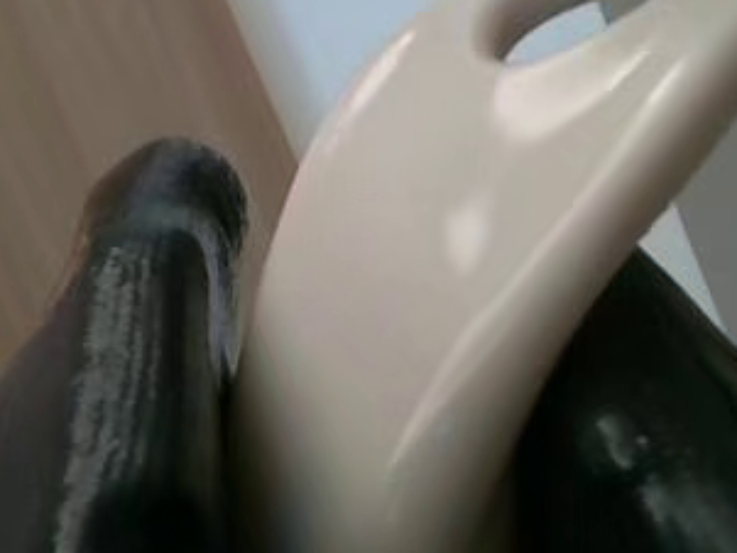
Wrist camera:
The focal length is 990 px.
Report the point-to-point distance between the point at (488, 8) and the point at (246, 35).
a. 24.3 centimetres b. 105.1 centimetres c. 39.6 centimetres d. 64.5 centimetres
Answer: b.
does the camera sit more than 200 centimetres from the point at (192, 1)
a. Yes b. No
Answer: b.
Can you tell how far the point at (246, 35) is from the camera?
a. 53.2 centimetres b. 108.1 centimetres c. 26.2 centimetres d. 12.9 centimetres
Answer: b.
